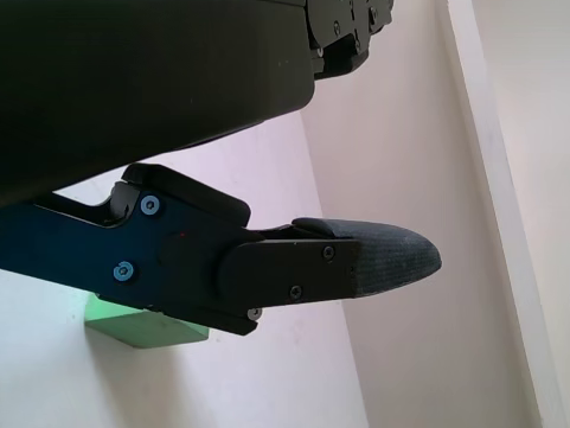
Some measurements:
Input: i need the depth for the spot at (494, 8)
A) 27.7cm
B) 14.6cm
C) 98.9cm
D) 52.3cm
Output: D) 52.3cm
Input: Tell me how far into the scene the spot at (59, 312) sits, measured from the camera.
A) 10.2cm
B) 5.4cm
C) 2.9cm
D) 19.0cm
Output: D) 19.0cm
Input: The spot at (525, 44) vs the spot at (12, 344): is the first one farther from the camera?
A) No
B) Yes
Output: B) Yes
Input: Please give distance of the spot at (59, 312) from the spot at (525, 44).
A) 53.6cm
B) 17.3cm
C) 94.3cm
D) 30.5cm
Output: A) 53.6cm
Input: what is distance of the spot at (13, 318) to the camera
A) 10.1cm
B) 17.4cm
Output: B) 17.4cm
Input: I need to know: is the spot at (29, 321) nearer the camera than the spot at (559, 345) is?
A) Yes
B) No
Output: A) Yes
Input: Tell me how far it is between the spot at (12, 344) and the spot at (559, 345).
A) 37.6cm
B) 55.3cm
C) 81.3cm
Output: B) 55.3cm
